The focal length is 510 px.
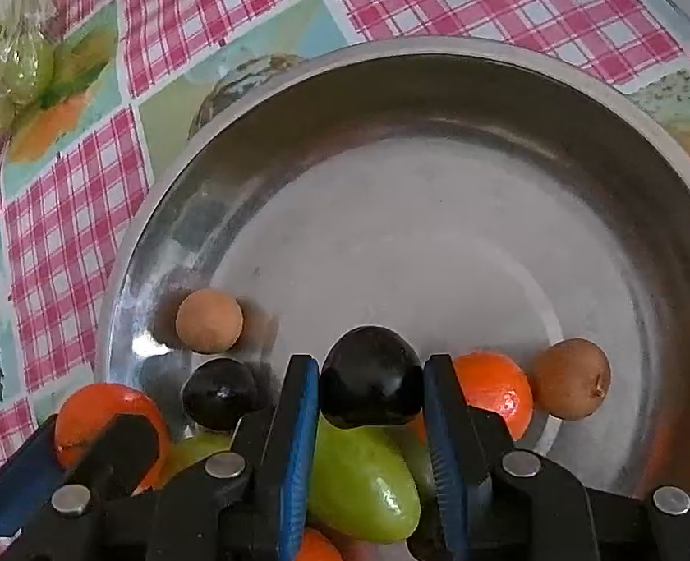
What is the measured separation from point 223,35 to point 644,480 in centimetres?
27.2

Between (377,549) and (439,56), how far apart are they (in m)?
0.179

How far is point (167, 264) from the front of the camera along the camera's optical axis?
0.198 metres

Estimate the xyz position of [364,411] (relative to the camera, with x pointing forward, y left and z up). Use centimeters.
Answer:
(11.9, -0.5, -3.2)

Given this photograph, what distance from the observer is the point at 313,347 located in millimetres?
192

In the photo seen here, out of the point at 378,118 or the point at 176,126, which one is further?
the point at 176,126

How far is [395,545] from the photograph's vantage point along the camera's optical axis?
0.544ft

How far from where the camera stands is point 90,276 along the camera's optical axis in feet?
0.782

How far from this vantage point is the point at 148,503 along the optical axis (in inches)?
2.98

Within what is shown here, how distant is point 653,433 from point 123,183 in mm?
260

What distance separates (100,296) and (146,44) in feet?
0.477

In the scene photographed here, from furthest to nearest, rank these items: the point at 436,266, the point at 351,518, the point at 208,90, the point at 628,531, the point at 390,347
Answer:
the point at 208,90
the point at 436,266
the point at 351,518
the point at 390,347
the point at 628,531

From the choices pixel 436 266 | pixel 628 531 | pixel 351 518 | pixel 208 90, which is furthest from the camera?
pixel 208 90

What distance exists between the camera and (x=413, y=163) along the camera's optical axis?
187 mm

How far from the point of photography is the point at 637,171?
0.140 metres

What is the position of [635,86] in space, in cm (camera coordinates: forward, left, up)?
(16.6, -11.6, 7.6)

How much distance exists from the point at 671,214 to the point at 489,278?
68 mm

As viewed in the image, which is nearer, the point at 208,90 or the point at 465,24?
the point at 465,24

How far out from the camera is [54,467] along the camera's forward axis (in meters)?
0.149

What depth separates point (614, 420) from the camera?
0.149 metres

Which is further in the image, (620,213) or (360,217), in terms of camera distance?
(360,217)

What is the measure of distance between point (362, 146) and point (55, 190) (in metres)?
0.191

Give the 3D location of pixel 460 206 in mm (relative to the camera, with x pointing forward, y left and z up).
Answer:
(181, -42, 27)
